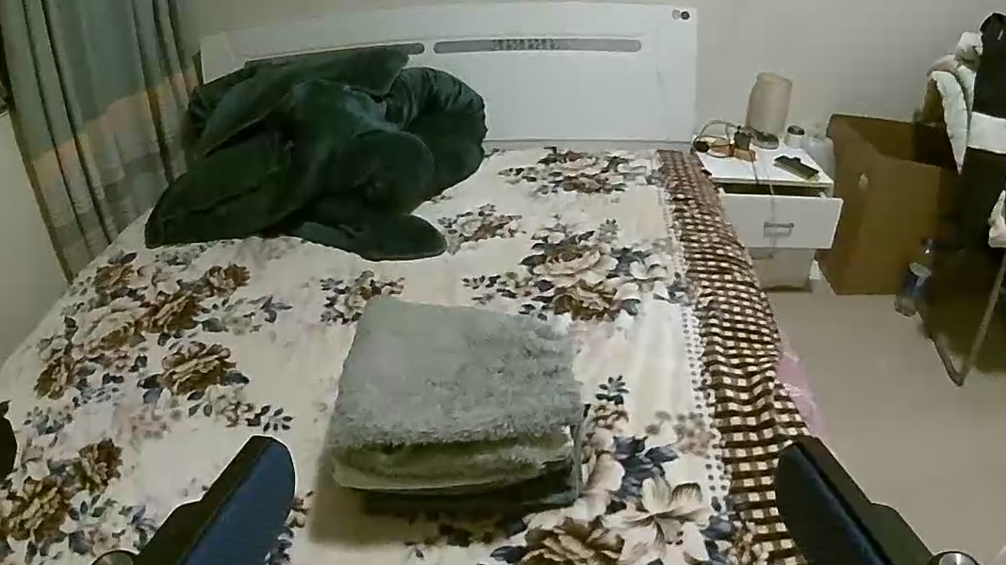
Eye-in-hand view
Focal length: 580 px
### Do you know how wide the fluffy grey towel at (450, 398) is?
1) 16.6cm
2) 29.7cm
2

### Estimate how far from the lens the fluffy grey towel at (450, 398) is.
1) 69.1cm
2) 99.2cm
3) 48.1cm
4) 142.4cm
1

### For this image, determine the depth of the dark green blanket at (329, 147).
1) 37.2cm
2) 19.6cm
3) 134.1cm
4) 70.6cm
3

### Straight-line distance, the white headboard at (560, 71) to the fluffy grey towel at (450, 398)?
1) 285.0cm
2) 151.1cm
2

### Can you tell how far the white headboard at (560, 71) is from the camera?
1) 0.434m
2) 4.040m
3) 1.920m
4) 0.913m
3

